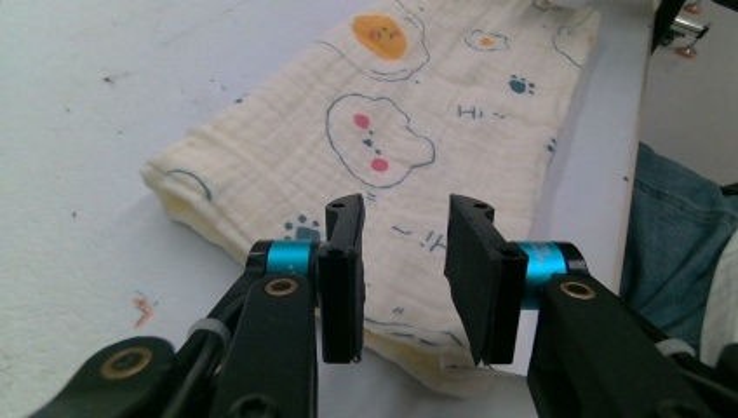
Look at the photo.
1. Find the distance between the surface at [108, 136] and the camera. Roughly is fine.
About 0.17 metres.
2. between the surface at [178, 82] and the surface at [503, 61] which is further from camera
The surface at [503, 61], I'd say.
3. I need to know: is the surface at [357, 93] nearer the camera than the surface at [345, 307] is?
no
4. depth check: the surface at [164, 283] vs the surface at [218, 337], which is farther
That's the surface at [164, 283].
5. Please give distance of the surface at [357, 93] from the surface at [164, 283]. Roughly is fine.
Around 0.12 metres, point to point.
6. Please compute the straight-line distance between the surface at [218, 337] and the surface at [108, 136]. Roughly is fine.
Straight line: 0.16 metres.
